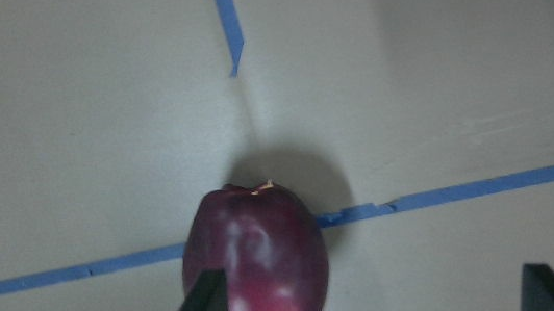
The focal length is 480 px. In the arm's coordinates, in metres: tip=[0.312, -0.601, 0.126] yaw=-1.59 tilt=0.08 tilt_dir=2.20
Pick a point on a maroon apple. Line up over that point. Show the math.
Maroon apple: at (257, 233)
Spot straight below the gripper: (369, 165)
Error right in the image ~ -0.059 m
Error up in the image ~ -0.023 m
Image right, in the arm's axes = (cos(yaw), sin(yaw)) = (cos(-1.59), sin(-1.59)) = (-0.019, -1.000)
Image up, in the arm's axes = (-sin(yaw), cos(yaw)) = (1.000, -0.019)
Move = error right * image right + error up * image up = -0.059 * (-0.019, -1.000) + (-0.023) * (1.000, -0.019) = (-0.022, 0.059) m
New position = tip + move = (0.312, -0.601) + (-0.022, 0.059) = (0.290, -0.542) m
Length of the move = sqrt((-0.022)**2 + 0.059**2) = 0.063 m
Lined up already (within 0.02 m)? 0.063 >= 0.02, so no
